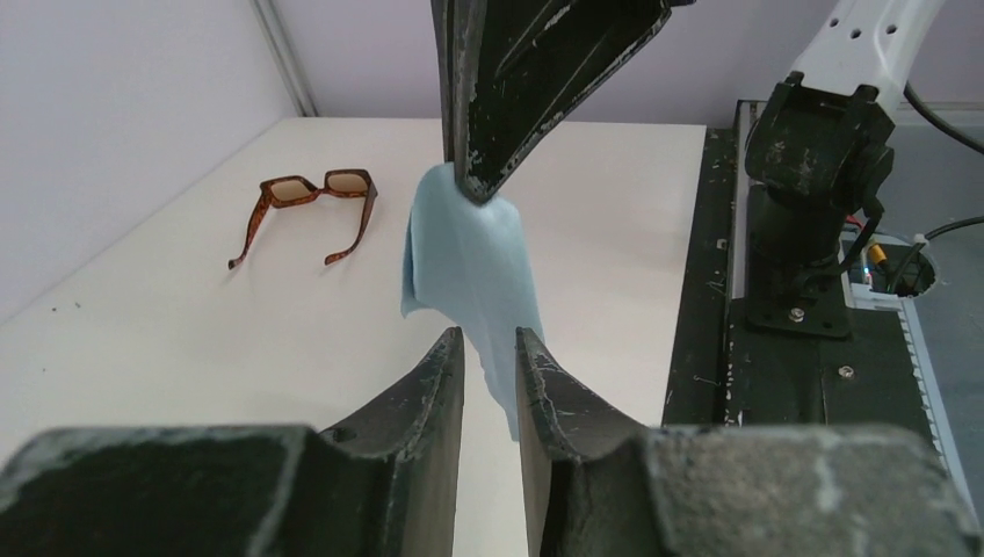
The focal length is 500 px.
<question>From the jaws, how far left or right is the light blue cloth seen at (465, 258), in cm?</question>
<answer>left by 0.8</answer>
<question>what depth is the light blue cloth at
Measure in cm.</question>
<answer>16.4</answer>
